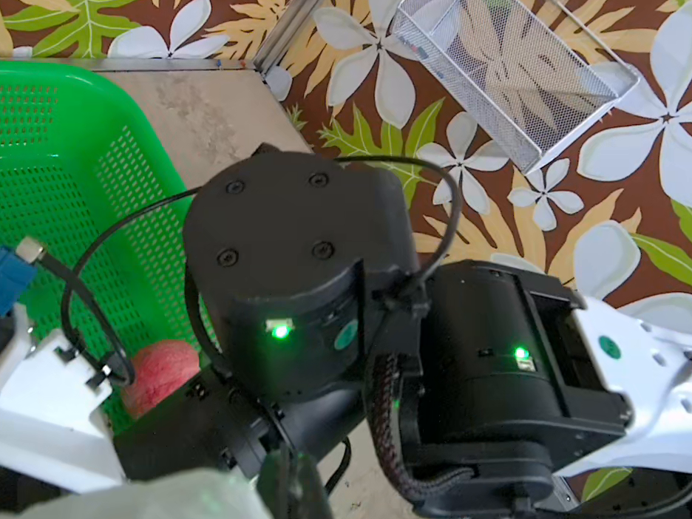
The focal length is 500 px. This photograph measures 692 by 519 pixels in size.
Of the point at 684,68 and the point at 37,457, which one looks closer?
the point at 37,457

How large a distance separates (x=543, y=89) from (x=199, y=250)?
69.3cm

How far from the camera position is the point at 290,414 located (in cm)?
18.8

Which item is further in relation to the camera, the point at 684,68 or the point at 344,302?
the point at 684,68

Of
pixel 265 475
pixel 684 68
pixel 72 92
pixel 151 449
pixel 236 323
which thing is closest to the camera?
pixel 265 475

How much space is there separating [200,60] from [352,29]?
0.890 ft

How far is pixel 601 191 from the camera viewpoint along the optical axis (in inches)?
28.21

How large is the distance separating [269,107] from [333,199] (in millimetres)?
748

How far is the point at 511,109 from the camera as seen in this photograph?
744mm

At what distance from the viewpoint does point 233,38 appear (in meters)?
0.84

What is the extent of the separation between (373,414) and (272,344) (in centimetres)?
5.2

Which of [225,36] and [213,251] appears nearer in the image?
[213,251]

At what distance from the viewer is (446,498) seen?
7.55 inches

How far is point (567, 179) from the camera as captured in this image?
734 mm

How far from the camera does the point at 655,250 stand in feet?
2.31

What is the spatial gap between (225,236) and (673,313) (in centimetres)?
73.7

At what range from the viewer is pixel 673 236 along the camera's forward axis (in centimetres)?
68.8

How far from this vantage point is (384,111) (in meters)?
0.85

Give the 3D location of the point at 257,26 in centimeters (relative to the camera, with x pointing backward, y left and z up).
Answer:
(-85.4, 16.2, 39.7)

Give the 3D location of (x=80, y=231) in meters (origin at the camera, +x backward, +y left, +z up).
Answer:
(-0.488, 0.276, 0.028)

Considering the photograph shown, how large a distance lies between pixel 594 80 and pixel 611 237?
0.20m

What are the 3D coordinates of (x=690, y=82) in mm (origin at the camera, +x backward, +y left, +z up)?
(-630, -411, 204)

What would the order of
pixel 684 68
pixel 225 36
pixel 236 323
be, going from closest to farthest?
pixel 236 323
pixel 684 68
pixel 225 36
